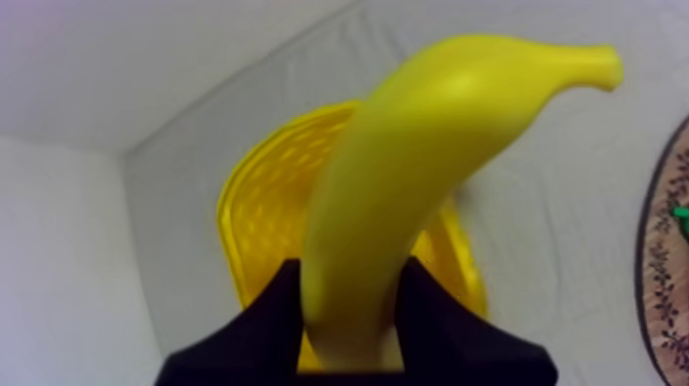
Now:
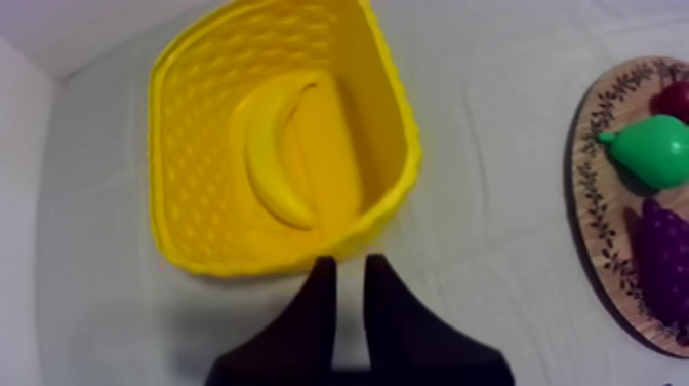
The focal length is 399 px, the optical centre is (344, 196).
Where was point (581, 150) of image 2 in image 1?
[655, 228]
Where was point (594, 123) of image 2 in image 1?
[671, 193]
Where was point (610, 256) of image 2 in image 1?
[669, 335]
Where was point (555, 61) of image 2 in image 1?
[635, 107]
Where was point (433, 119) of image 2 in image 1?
[507, 198]
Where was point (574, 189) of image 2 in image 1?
[643, 273]
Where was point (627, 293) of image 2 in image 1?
[680, 367]
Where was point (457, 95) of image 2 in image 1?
[532, 166]
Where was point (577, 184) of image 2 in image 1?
[647, 267]
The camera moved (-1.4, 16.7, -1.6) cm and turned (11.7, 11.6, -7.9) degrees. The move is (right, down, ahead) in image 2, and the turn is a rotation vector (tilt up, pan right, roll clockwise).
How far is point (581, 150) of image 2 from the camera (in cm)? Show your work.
Same point in image 1: (655, 228)
Lens distortion: too large to triangulate
Depth: about 32.5 cm
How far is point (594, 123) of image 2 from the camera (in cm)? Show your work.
Same point in image 1: (671, 193)
Lens distortion: too large to triangulate
Depth: about 33.0 cm
